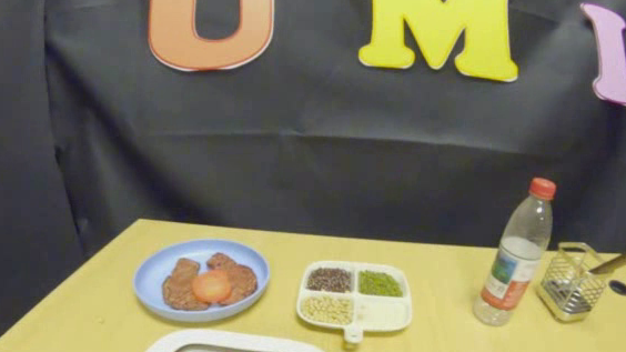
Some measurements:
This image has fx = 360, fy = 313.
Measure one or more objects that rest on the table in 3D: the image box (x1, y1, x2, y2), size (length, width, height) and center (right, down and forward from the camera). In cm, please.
white divided tray: [296, 261, 413, 344]; [15.3, 10.6, 1.6]; [5.9, 19.9, 43.7] cm

